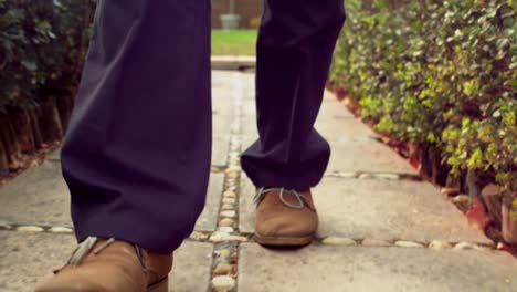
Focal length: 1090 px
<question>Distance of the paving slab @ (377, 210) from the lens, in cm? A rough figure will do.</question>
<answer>200 centimeters from the camera.</answer>
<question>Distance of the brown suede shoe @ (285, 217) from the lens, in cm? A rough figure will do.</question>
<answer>179 centimeters from the camera.</answer>
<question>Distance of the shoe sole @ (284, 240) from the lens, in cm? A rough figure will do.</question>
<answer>177 centimeters from the camera.</answer>
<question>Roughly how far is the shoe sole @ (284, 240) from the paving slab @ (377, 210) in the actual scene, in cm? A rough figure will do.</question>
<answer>I get 29 centimeters.</answer>
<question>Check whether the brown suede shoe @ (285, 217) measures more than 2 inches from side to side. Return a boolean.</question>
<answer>true</answer>
